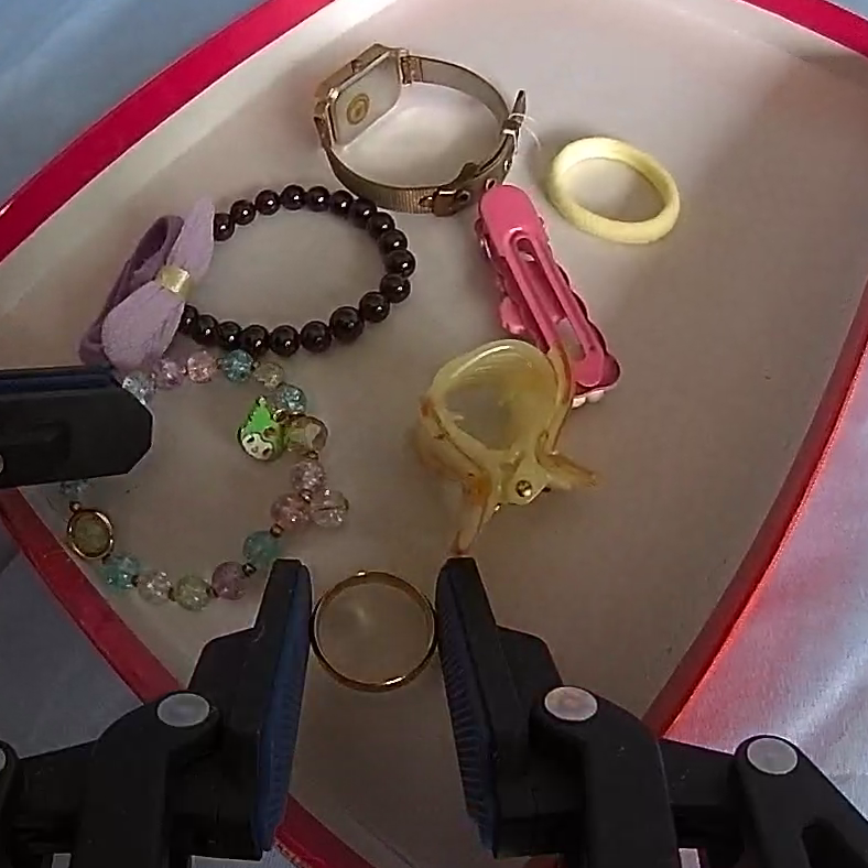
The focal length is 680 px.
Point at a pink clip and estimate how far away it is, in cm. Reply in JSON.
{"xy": [545, 313], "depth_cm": 14.6}
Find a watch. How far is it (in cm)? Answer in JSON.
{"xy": [373, 79], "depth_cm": 19.3}
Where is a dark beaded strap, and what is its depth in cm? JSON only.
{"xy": [343, 323], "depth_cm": 16.1}
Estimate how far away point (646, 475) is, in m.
0.130
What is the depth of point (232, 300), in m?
0.175
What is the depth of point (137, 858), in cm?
5.5
